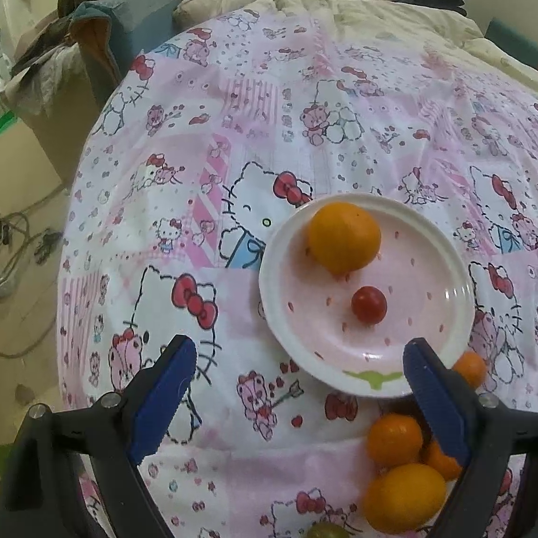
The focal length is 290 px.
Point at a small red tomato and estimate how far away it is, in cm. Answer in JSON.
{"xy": [369, 305], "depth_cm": 23.5}
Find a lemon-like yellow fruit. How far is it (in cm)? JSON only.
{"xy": [404, 498], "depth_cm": 13.7}
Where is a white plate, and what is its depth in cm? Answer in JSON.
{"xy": [455, 261], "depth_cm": 26.3}
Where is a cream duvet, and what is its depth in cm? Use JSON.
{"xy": [392, 20], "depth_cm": 80.0}
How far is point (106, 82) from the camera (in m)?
0.288
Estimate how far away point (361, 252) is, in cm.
24.3
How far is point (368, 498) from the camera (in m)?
0.153
